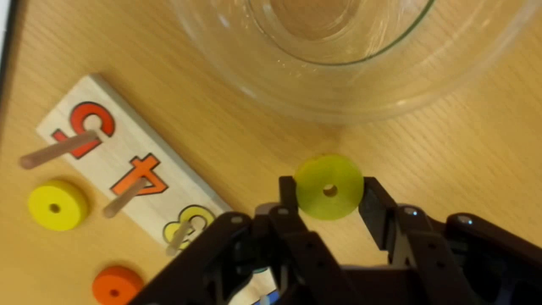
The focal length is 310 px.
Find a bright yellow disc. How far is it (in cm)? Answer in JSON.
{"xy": [61, 199], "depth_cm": 21.2}
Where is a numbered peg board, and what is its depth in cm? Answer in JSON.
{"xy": [173, 193], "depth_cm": 20.6}
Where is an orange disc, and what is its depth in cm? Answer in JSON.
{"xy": [116, 280], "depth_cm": 23.5}
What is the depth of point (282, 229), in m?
0.112
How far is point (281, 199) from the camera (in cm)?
14.1
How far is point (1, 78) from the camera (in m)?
0.193
